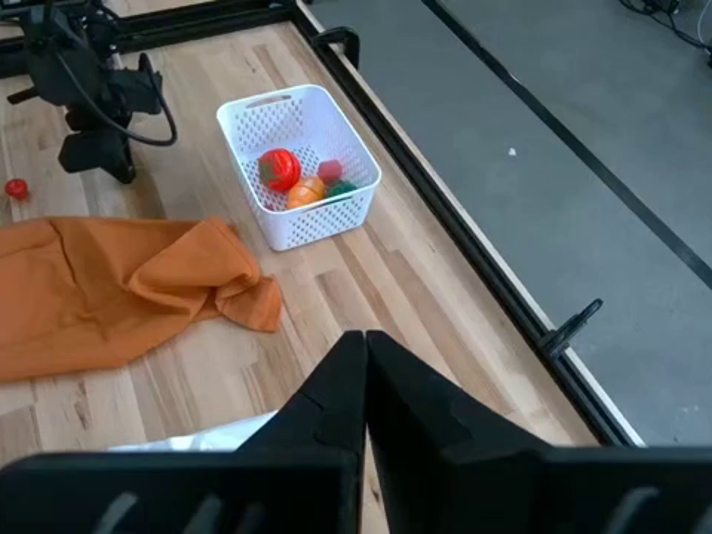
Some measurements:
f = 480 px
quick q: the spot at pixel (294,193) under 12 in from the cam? no
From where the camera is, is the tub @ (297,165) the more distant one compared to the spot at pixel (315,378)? yes
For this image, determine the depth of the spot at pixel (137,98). 20.7 in
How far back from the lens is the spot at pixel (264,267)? 22.3 in
